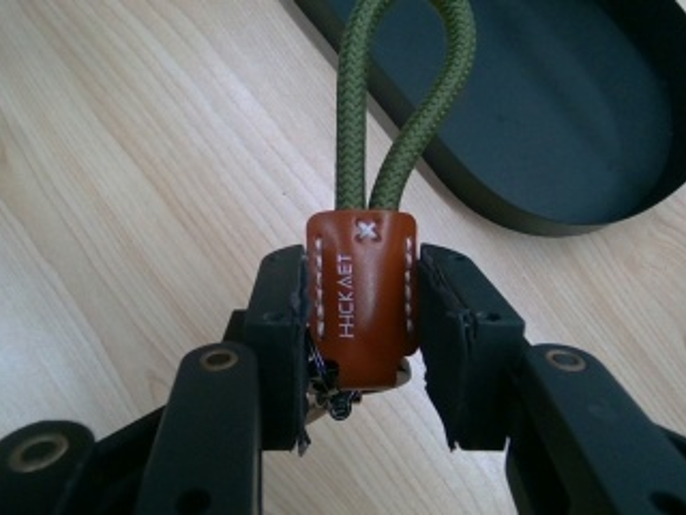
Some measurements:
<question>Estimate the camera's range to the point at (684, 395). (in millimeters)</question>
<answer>Somewhere near 247 millimeters.</answer>
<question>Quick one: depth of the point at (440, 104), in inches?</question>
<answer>4.3 inches or so.</answer>
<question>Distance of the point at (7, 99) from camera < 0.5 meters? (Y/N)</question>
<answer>Y</answer>
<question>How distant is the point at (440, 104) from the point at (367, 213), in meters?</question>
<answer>Roughly 0.035 meters.</answer>
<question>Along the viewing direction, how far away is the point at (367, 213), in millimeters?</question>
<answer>Somewhere near 97 millimeters.</answer>
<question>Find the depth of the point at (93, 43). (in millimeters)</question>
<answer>The depth is 256 millimeters.</answer>
